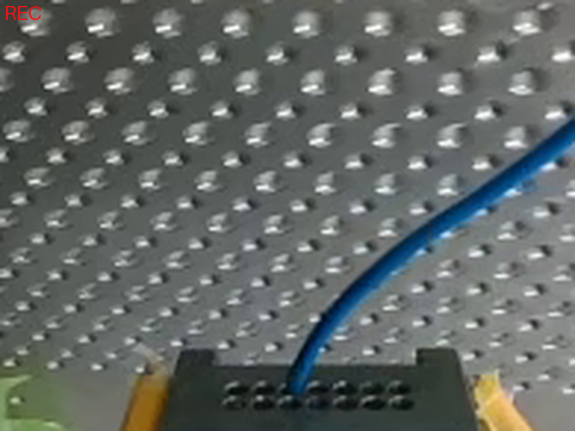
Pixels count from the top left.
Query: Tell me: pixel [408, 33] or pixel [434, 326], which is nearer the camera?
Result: pixel [408, 33]
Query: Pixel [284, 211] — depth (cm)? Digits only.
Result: 31.3
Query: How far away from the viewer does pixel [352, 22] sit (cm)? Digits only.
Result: 25.6
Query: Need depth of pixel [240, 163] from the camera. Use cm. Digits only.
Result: 30.1
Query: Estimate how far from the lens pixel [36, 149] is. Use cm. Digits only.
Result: 30.9
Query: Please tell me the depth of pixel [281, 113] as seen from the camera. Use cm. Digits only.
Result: 28.1
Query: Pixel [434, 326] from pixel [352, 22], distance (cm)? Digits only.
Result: 13.7
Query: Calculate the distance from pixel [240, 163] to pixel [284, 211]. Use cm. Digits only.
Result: 2.5
